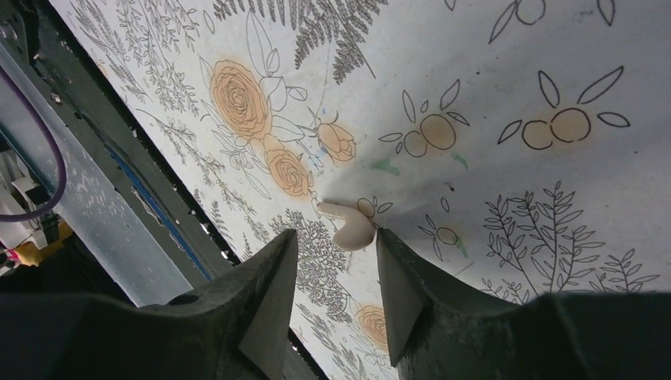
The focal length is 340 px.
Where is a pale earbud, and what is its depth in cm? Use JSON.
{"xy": [348, 226], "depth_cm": 15.4}
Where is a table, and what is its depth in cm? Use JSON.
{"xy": [490, 47], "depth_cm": 9.1}
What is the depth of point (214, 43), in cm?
15.3
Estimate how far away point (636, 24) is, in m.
0.07
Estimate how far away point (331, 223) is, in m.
0.17
